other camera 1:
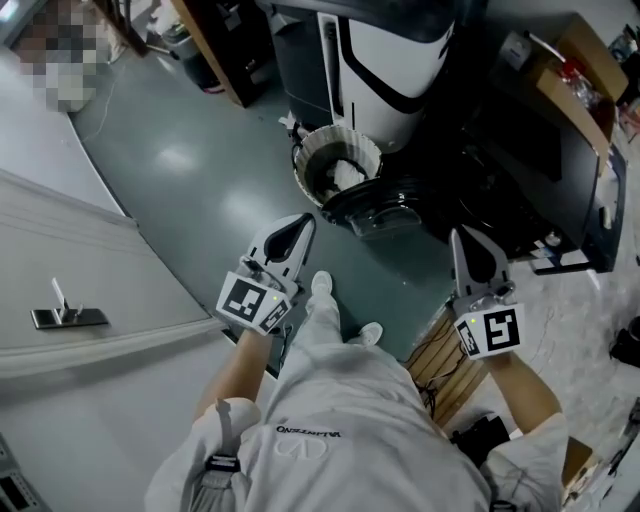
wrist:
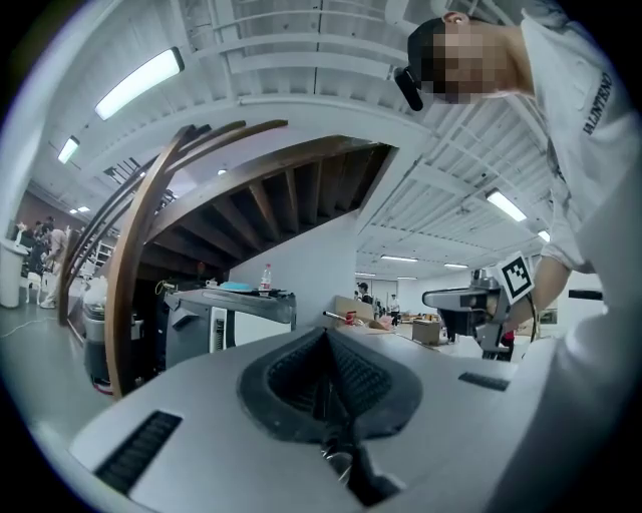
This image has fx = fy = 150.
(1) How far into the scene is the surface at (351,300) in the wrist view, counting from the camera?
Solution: Its depth is about 2.02 meters.
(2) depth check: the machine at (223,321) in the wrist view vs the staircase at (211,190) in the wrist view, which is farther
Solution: The staircase is deeper.
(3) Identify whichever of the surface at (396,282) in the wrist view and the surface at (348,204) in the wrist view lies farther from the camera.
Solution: The surface at (396,282) in the wrist view.
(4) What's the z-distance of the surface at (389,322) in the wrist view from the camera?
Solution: 4.23 meters.
